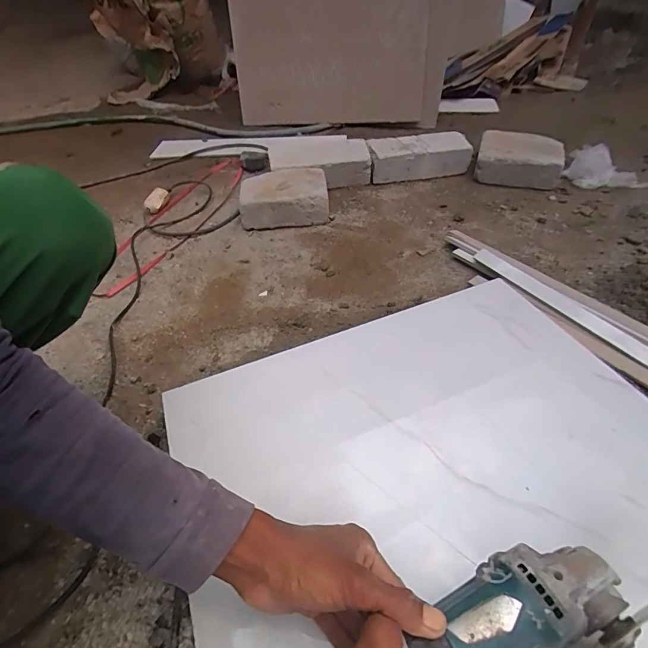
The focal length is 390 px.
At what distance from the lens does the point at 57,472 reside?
0.267 meters

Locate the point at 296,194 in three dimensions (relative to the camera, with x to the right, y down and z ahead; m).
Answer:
(-0.061, -0.293, 0.885)

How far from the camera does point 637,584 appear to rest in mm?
360

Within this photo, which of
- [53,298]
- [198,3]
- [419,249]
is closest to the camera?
[53,298]

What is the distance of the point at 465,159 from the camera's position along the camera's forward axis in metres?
1.091

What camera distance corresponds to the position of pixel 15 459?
10.21 inches

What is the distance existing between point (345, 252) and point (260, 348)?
12.08 inches

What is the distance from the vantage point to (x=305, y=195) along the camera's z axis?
2.911 feet

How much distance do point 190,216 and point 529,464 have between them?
91.1cm

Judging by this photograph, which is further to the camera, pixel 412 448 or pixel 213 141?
pixel 213 141

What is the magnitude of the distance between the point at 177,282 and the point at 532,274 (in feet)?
2.302

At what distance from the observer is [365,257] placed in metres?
0.838

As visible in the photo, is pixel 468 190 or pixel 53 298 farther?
pixel 468 190

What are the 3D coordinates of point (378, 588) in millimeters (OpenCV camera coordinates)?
(41, 197, 291)

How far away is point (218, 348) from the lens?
68.1 centimetres

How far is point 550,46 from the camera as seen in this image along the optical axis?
1923 mm

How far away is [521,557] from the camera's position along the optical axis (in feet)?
1.022

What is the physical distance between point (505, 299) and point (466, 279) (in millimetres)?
120

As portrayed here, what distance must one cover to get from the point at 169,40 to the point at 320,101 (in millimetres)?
805

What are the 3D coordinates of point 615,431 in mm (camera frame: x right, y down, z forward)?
(344, 127, 461)

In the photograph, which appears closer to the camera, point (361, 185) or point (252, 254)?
point (252, 254)

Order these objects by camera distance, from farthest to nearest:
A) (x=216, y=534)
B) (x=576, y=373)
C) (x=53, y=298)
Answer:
1. (x=576, y=373)
2. (x=53, y=298)
3. (x=216, y=534)

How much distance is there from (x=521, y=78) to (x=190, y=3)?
1438 mm
